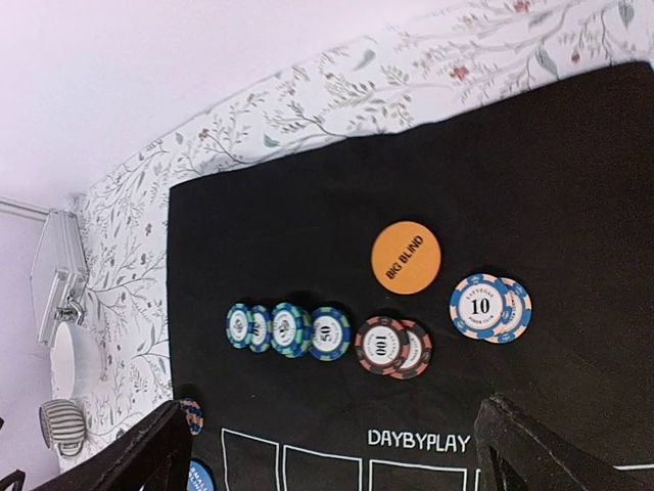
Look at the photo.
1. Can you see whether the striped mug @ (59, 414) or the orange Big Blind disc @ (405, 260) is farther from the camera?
the striped mug
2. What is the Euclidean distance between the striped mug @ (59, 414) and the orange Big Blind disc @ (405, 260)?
62.6 cm
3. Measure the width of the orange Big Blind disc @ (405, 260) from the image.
4.8 cm
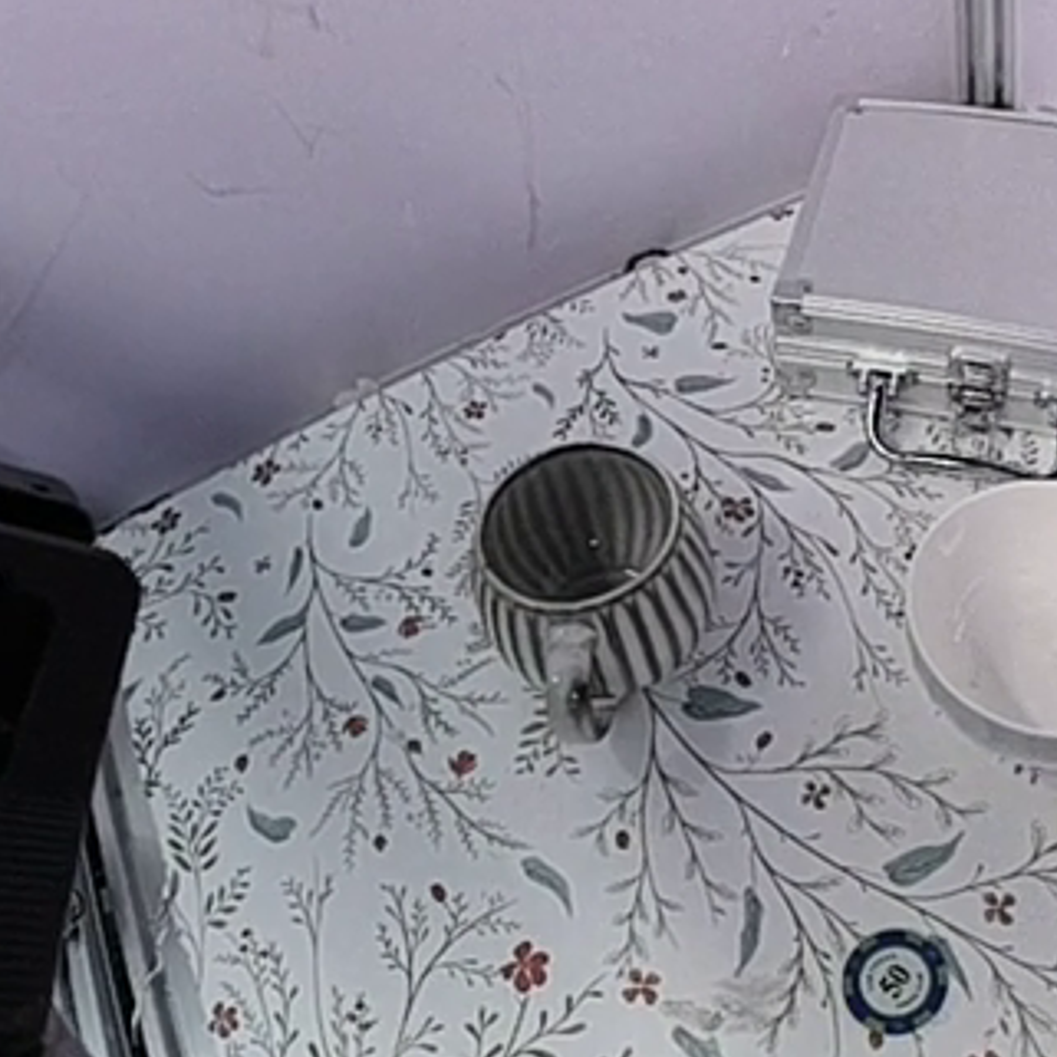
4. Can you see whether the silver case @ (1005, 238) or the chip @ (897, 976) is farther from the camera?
the silver case
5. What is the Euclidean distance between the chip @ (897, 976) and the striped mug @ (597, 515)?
22.3 cm
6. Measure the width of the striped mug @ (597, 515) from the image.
9.4 cm
